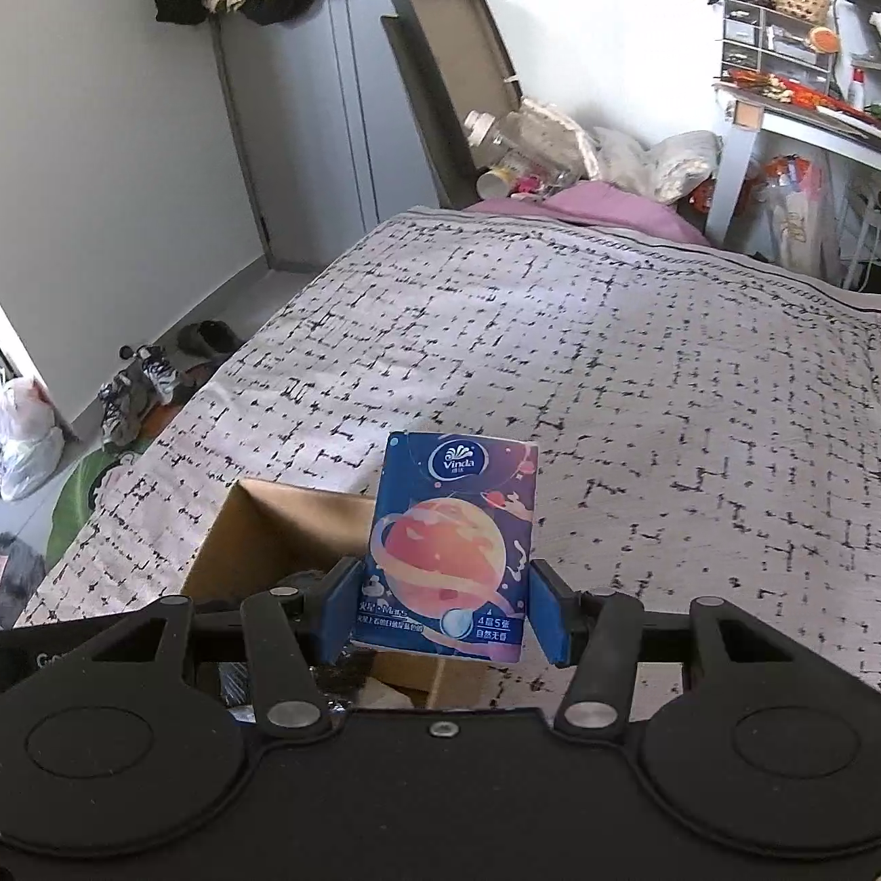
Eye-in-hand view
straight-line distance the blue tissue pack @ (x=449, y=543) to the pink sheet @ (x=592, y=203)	0.74 m.
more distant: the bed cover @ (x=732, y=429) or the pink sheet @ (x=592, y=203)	The pink sheet.
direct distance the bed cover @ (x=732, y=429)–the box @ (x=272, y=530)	0.36 m.
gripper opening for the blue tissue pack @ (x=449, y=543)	0.04 m.
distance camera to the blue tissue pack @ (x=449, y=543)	0.14 m.
